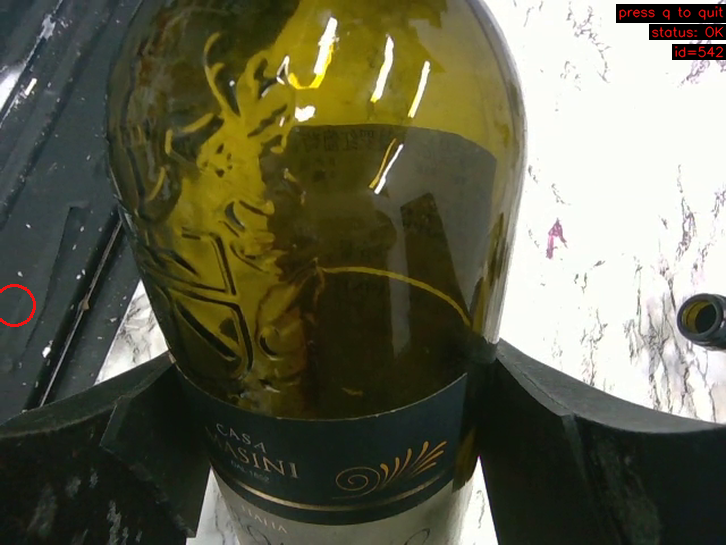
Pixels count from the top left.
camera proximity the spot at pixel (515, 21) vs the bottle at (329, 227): the bottle at (329, 227)
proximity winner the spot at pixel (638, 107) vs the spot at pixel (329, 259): the spot at pixel (329, 259)
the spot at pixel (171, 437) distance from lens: 10.0 centimetres
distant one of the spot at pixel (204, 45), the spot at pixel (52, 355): the spot at pixel (52, 355)
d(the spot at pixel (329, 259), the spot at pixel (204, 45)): 3.4 centimetres
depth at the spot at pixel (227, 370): 7.0 centimetres
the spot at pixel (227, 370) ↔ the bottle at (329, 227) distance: 2.9 centimetres
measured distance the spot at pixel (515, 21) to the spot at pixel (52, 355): 33.1 centimetres
